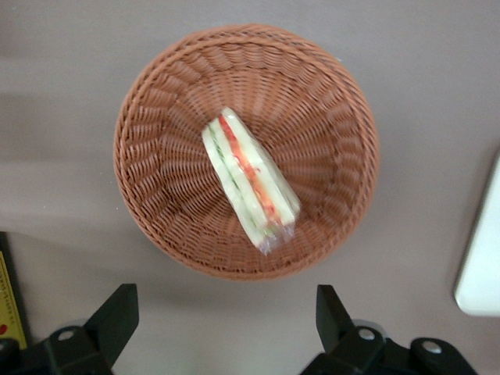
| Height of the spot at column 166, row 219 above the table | 1.2 in |
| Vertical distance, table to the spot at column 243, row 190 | 3.9 in |
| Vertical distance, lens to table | 14.7 in |
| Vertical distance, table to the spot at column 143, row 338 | 0.0 in |
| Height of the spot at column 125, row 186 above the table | 2.2 in |
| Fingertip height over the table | 9.5 in |
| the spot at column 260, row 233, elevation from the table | 4.9 in |
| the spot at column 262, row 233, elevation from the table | 5.0 in |
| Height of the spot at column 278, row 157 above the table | 0.7 in |
